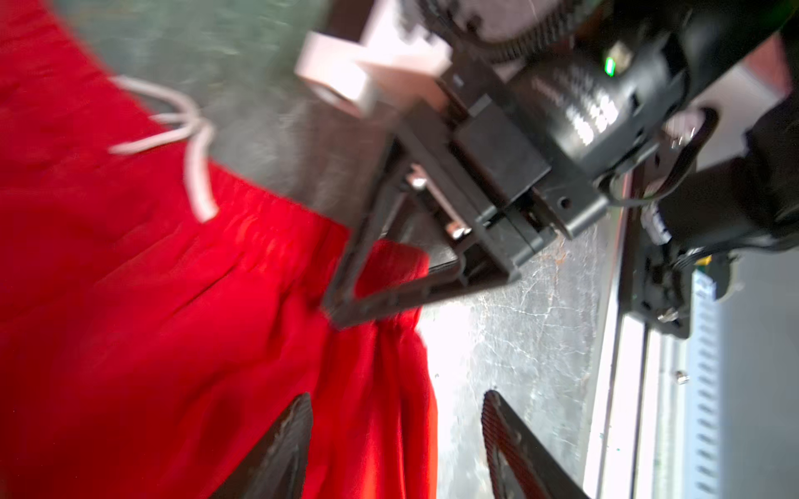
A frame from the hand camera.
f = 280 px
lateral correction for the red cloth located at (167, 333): Left
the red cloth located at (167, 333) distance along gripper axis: 4.6cm
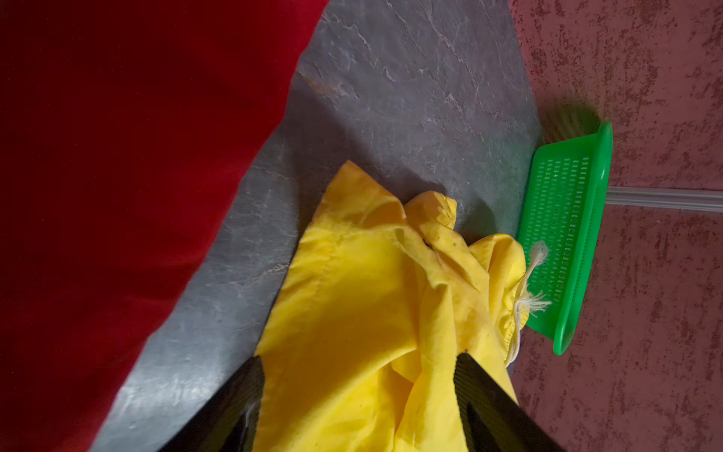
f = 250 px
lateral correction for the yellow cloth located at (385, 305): Right
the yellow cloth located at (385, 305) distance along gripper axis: 5.9cm
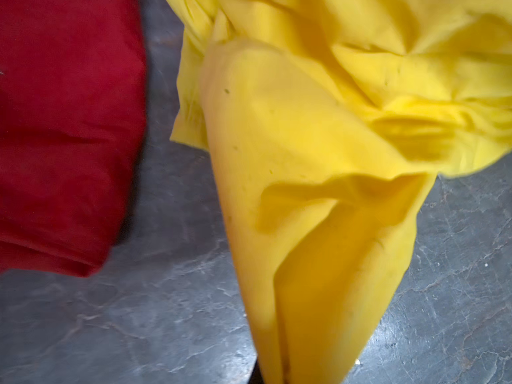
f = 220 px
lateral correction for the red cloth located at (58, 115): Left
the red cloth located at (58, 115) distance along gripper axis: 10.1cm
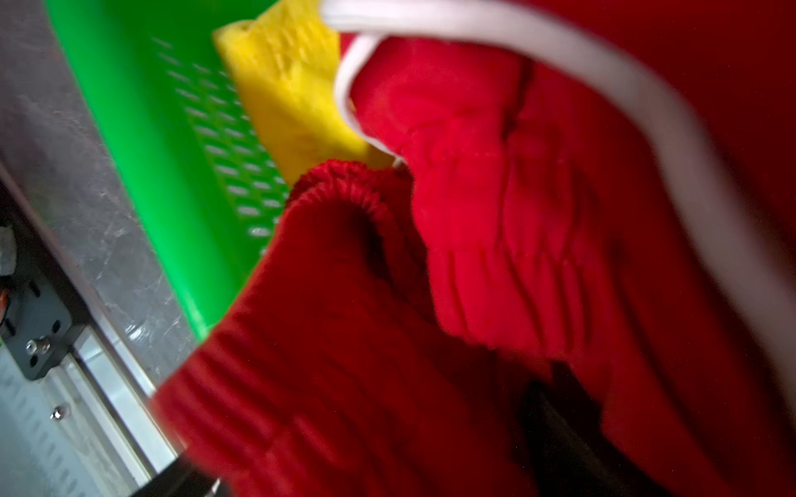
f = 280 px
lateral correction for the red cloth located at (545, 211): Right
